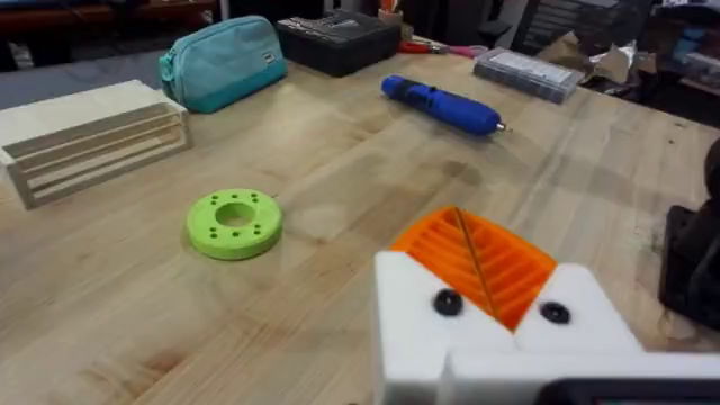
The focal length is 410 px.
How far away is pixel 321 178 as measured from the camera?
49.4 cm

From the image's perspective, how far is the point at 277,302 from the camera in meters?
0.344

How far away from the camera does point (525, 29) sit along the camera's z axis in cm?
168.3

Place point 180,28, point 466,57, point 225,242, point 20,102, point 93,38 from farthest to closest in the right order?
point 180,28
point 93,38
point 20,102
point 466,57
point 225,242

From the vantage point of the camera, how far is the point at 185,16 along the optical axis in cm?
144.9

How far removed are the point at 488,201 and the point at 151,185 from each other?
38.7 centimetres

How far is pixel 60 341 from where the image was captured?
295mm

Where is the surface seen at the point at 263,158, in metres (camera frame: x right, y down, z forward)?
(-0.117, -0.061, 0.515)

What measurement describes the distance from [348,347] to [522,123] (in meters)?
0.531

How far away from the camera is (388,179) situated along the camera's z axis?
510 millimetres

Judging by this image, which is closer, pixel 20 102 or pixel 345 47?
pixel 345 47

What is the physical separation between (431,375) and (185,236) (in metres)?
0.345

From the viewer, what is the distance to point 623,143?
67.1 cm

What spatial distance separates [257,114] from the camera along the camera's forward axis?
0.607 metres

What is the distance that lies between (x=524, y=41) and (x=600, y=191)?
4.593ft

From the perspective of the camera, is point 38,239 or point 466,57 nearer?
point 38,239

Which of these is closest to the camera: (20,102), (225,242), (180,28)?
(225,242)

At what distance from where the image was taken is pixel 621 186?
0.561m

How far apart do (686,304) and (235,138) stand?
530mm

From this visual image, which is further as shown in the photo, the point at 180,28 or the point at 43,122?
the point at 180,28

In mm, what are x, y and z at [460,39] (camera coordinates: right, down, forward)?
(479, -769, 1891)

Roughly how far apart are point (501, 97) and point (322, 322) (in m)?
0.612

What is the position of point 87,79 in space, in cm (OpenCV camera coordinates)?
(-84.1, -39.8, 127.8)
